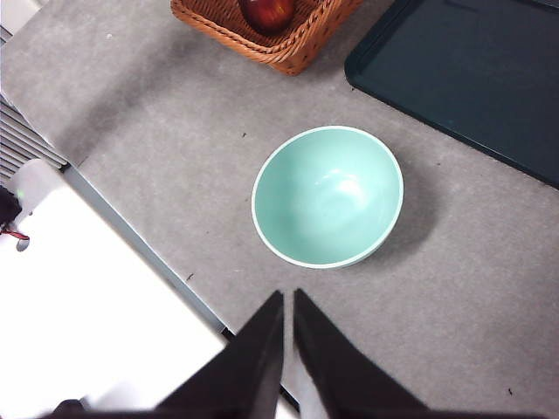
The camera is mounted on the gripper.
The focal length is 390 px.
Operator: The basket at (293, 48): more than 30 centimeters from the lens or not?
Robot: Yes
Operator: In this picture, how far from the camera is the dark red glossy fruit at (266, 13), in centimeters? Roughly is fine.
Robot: Around 42 centimeters
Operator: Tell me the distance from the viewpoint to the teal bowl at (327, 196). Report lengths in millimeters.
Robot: Around 360 millimeters
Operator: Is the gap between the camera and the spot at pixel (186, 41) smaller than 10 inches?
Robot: No
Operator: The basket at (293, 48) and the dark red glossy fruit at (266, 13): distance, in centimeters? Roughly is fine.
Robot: Around 9 centimeters
